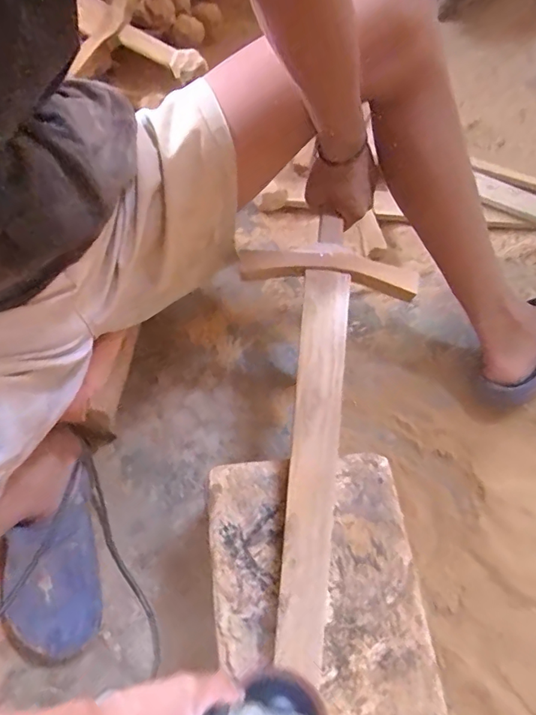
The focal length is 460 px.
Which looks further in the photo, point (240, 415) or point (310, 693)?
point (240, 415)

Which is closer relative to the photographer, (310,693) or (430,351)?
(310,693)

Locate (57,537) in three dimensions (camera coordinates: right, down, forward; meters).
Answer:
(-0.246, 0.211, 0.542)

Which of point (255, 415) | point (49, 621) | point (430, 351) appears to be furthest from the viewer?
point (430, 351)

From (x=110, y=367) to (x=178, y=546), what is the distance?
273 mm

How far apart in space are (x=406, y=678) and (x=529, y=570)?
0.994 feet

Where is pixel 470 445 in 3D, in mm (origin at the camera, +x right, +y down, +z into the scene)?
(323, 140, 740)

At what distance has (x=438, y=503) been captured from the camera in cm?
70.6

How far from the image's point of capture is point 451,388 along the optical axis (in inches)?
30.04

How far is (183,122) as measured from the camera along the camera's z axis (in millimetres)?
496

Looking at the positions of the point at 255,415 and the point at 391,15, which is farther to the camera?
the point at 255,415

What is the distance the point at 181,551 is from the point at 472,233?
570 millimetres

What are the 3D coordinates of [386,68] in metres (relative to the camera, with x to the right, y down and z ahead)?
(0.150, -0.365, 0.586)

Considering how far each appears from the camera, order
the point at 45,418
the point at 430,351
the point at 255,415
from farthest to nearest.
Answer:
the point at 430,351, the point at 255,415, the point at 45,418

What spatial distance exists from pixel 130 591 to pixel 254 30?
3.589ft

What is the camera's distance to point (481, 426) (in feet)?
2.457

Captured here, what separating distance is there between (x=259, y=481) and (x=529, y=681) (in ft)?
1.461

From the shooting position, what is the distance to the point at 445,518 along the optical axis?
695 mm

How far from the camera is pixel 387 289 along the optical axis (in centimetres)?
58.6

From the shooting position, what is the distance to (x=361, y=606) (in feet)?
1.555

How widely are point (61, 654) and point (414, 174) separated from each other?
731mm

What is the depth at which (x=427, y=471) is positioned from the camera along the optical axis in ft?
2.365

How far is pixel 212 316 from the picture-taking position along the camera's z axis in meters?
0.819
